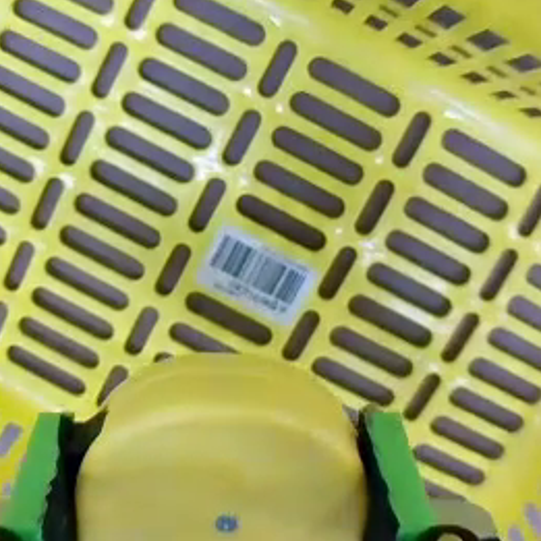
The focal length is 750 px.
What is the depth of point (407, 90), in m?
0.255
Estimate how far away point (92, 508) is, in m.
0.123
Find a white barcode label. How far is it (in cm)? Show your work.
Pixel: (272, 285)
Edges: (210, 253), (305, 300)
Span in the image = √((305 - 210)² + (300 - 253)²) = 106 px
True span ≈ 3.9 cm
Depth = focal length × true span / span in the image = 750 × 3.9 / 106 = 27.6 cm
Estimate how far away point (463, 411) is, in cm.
27.7
